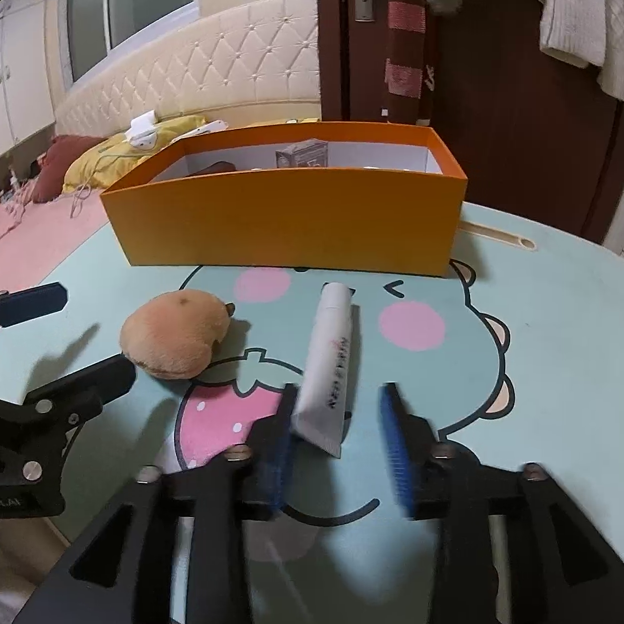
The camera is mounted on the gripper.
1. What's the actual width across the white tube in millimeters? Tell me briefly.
About 18 millimetres, judging by the image.
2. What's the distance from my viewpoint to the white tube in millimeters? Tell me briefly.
Estimated at 112 millimetres.
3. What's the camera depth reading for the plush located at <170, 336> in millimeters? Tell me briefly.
Depth: 119 millimetres.
